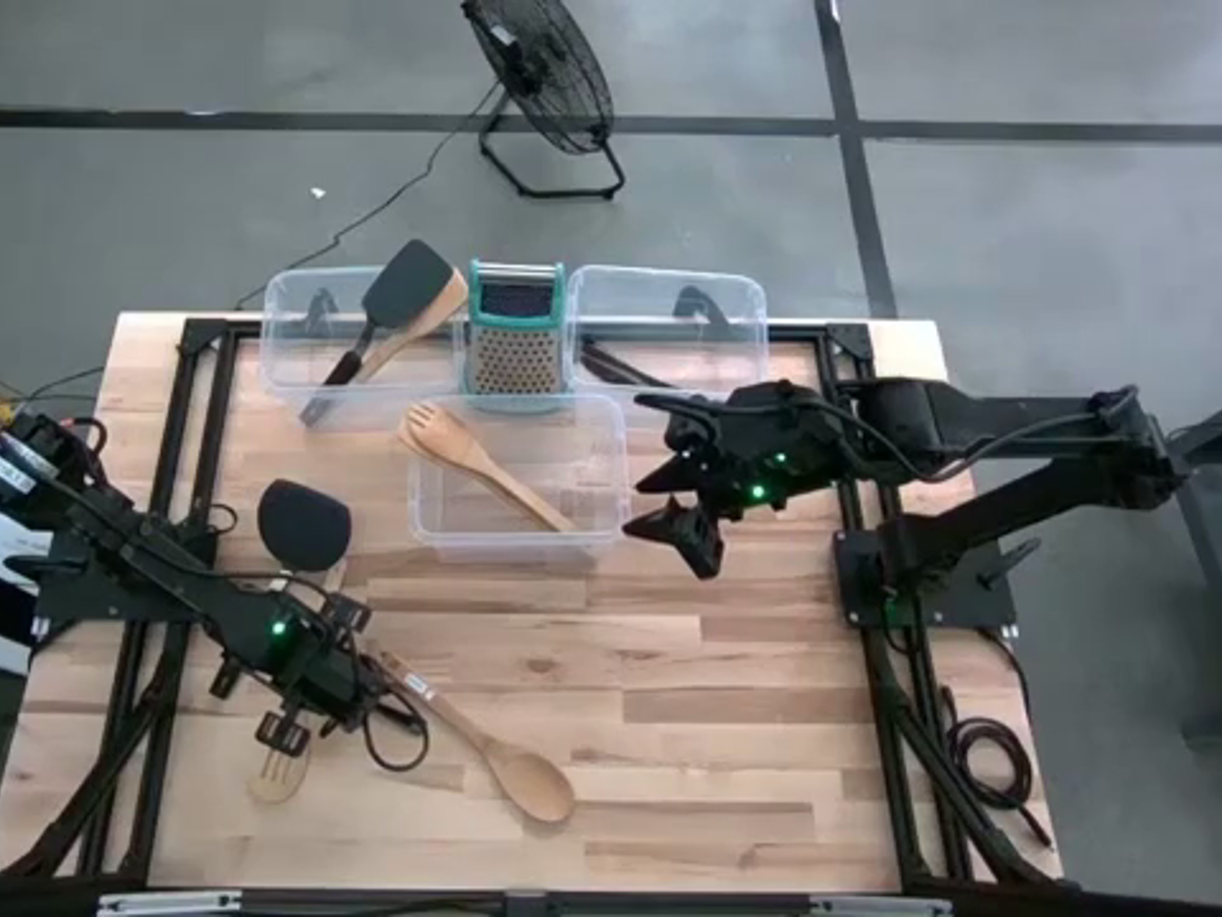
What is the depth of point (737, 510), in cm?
71.4
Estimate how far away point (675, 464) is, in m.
0.77
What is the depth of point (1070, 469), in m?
0.74
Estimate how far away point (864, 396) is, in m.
0.65
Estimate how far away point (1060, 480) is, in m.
0.75
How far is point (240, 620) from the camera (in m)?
0.73
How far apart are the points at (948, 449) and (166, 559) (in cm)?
63.3
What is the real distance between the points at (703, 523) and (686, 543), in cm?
2.5
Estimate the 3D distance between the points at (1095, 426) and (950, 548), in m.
0.27
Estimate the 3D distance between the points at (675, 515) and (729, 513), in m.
0.07
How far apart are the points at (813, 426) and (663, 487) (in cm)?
21.2
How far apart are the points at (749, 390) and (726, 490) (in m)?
0.11
